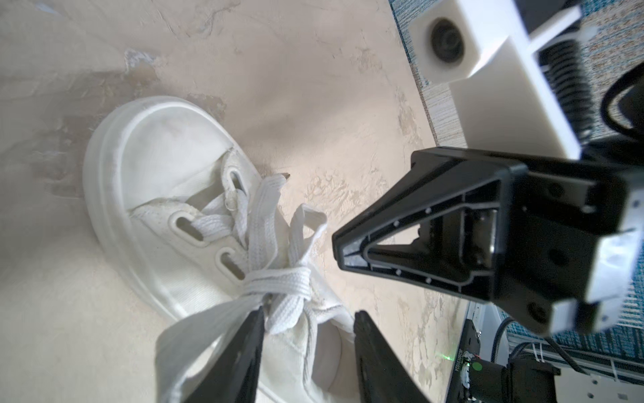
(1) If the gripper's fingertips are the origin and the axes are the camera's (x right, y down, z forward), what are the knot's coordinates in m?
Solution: -0.010, -0.009, 0.019
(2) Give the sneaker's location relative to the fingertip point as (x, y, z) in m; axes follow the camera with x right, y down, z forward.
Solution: -0.062, -0.028, 0.033
